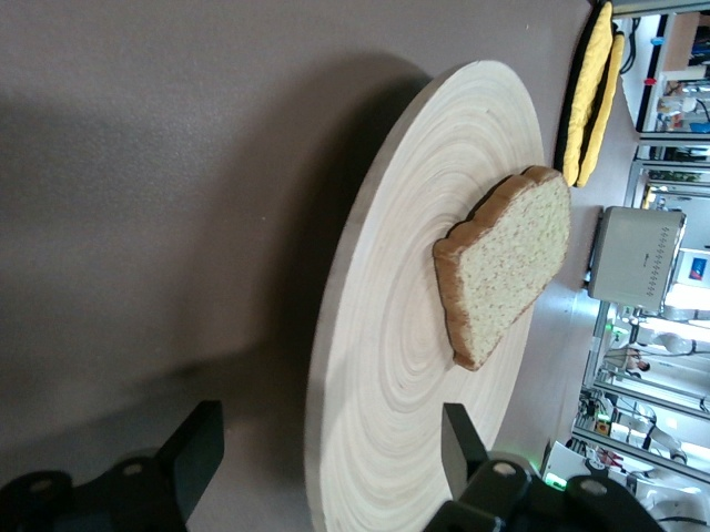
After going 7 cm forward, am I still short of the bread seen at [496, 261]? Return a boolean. true
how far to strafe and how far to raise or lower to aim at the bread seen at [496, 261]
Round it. 11 cm to the right / 6 cm up
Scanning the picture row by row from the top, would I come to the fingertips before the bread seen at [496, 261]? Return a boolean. false
